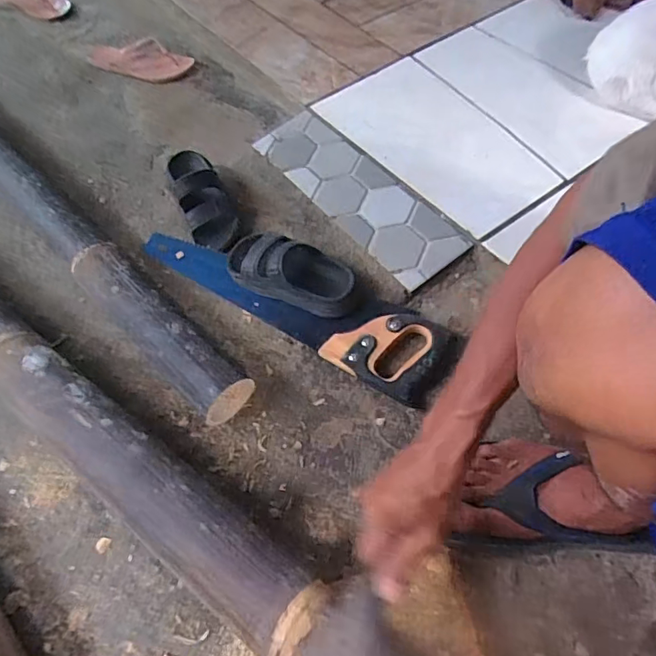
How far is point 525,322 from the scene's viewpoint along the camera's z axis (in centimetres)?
23.7

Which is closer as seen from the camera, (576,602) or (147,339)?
(576,602)

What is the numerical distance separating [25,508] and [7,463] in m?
0.066

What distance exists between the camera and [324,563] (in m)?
0.548

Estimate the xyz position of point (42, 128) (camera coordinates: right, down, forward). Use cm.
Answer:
(-52.5, -36.7, 88.2)

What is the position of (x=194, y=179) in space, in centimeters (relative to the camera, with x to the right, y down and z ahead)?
(-20.1, -22.3, 73.4)

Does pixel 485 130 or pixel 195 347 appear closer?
pixel 195 347

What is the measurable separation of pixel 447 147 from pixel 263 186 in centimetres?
29.6

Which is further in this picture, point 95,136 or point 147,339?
point 95,136

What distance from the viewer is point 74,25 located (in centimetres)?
106.6

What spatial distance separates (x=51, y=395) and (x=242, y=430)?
0.727ft

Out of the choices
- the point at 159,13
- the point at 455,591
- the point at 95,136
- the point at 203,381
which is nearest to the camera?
the point at 455,591

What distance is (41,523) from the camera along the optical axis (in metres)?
0.560

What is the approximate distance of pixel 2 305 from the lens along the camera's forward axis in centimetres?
62.3

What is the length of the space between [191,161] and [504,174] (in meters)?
0.482

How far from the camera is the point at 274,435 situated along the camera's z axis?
0.618m

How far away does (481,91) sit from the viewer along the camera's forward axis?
830 millimetres

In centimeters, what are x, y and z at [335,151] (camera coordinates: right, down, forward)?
(1.1, -28.8, 80.5)

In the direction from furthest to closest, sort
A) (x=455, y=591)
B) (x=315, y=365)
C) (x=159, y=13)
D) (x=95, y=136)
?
1. (x=159, y=13)
2. (x=95, y=136)
3. (x=315, y=365)
4. (x=455, y=591)

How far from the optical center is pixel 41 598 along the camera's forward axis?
522 millimetres

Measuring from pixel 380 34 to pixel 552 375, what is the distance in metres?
0.961

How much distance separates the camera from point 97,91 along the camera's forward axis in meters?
0.945

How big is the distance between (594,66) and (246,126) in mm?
570
